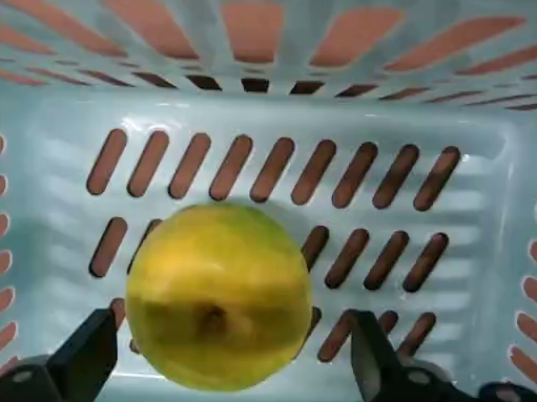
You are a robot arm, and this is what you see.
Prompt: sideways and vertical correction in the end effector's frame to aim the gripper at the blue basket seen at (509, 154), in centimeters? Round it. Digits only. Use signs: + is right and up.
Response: +14, +6

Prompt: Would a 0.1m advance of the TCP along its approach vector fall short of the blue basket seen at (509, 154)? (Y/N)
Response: N

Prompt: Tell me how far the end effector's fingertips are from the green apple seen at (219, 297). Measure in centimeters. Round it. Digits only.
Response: 1

